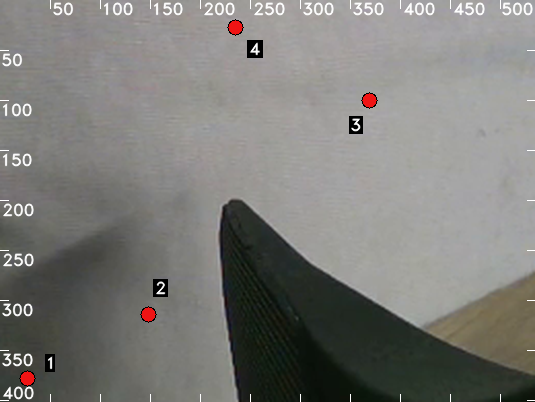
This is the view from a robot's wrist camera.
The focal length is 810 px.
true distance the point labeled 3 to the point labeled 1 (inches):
4
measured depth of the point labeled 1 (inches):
6
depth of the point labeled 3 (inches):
8
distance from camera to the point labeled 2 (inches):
7
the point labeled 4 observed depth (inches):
7
